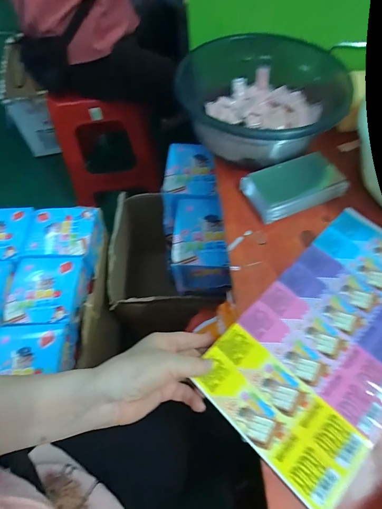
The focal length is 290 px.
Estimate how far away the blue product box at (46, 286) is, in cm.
69.3
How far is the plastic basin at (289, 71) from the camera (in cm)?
50.0
